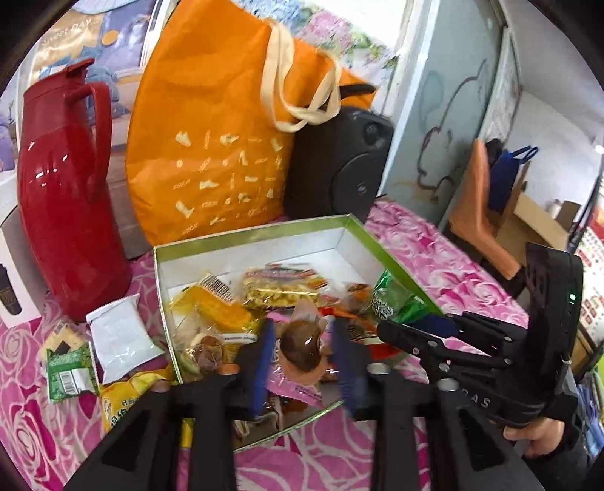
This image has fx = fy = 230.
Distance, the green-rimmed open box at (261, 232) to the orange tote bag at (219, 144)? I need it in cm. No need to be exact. 13
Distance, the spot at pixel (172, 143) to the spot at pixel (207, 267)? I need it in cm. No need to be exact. 15
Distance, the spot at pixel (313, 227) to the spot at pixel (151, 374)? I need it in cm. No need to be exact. 27
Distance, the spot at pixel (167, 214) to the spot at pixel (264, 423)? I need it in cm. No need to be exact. 23
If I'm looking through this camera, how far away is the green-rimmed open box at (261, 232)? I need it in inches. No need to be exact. 11
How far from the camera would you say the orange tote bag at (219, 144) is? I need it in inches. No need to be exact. 10
